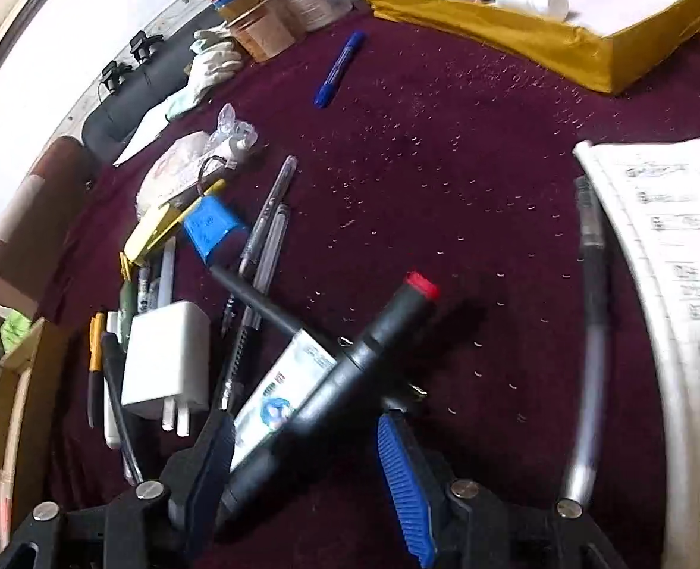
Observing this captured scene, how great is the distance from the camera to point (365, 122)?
0.24m

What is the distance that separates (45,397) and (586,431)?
15.63 inches

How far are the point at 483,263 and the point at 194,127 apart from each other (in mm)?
442

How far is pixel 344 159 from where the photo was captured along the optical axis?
0.23m

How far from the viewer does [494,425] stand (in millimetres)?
111

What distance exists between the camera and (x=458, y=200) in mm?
167

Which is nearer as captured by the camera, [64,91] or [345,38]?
[345,38]

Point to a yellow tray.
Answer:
[515,35]

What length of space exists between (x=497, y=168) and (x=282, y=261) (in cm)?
12.6

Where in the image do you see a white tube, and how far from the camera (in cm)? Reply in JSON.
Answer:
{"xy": [285, 392], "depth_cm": 13.3}

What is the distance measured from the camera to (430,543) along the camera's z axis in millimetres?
61

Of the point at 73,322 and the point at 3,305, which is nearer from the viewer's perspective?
the point at 73,322

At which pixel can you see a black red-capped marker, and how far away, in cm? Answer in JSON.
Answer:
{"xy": [355, 357], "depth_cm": 12.0}

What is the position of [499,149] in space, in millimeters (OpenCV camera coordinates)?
(79, -71, 172)

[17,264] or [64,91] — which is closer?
[17,264]

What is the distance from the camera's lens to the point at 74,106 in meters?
1.35

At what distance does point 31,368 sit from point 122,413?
17.0 cm

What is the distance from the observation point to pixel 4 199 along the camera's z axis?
5.030 ft

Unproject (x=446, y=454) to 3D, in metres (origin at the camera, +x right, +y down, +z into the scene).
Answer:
(0.035, 0.057, 0.113)

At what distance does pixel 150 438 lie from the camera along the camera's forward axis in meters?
0.18
